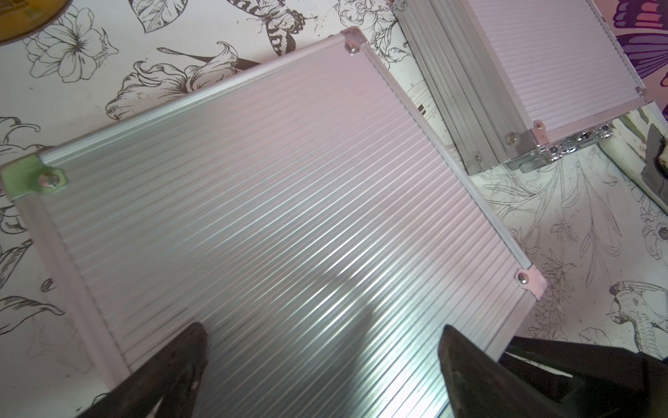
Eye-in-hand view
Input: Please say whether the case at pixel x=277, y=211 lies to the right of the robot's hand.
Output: no
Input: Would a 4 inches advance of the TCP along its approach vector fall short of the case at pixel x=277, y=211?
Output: no
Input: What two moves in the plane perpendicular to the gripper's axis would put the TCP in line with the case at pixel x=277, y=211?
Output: left: 0.9 inches / up: 1.3 inches
